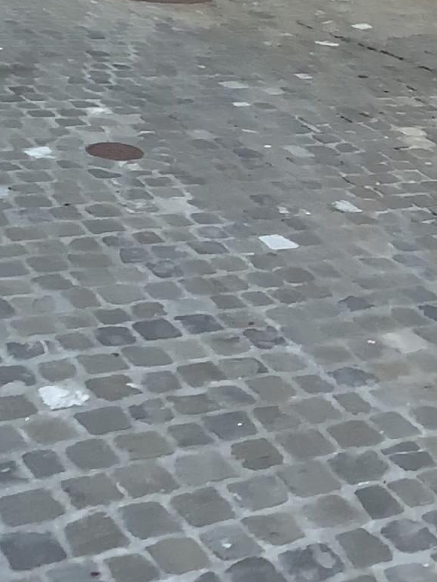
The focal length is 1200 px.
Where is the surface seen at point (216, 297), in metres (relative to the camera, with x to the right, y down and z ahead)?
(0.00, 0.02, 2.93)

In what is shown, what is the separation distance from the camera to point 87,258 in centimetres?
303

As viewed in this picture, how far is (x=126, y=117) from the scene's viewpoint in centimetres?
413

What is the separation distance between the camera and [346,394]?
2.57 metres

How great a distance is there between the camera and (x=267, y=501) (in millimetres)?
2176

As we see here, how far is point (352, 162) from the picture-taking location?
403cm

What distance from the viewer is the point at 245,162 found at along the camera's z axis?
12.7 ft

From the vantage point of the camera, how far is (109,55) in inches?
191

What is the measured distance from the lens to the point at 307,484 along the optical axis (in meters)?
2.24

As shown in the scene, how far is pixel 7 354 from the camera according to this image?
2532mm
